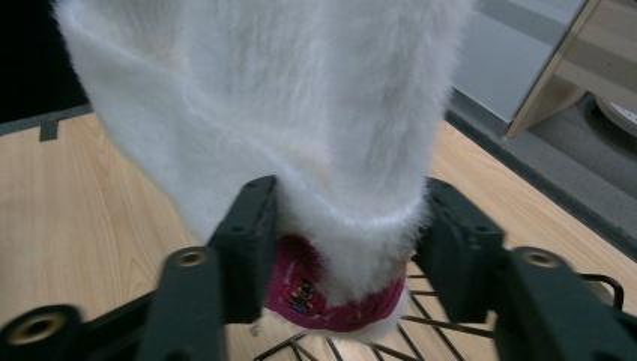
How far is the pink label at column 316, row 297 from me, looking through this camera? 112 mm
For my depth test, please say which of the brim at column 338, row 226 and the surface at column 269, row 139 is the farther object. The surface at column 269, row 139
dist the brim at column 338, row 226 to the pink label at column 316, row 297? 30 mm
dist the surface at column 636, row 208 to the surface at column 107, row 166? 1607 mm
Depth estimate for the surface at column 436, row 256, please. 82 mm
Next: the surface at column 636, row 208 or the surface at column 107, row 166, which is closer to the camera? The surface at column 107, row 166
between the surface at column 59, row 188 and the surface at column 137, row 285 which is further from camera The surface at column 59, row 188
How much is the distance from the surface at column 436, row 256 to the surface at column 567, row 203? 1427 mm
